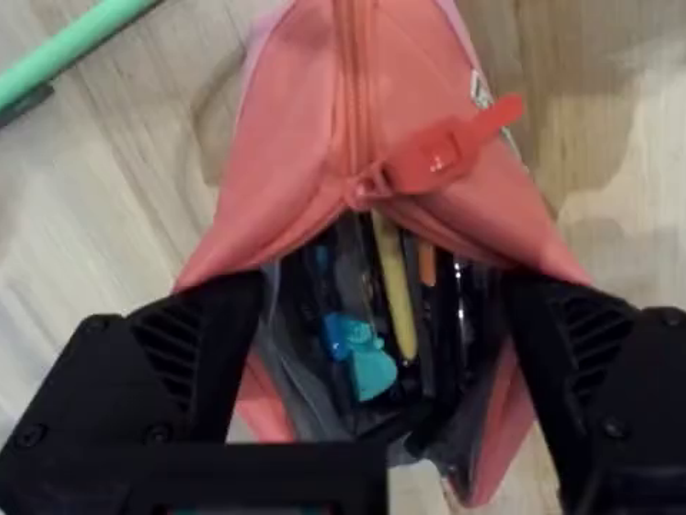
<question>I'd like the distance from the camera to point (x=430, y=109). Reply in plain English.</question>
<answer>Point (x=430, y=109) sits 6.8 inches from the camera.</answer>
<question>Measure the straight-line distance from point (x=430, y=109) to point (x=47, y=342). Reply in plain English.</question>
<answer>Point (x=430, y=109) and point (x=47, y=342) are 9.8 inches apart.</answer>
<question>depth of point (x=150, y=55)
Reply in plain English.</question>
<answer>From the viewpoint of this photo, point (x=150, y=55) is 8.7 inches away.</answer>
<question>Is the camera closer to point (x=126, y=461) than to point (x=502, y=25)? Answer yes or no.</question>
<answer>Yes</answer>
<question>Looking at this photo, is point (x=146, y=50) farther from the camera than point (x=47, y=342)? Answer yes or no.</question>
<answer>No</answer>
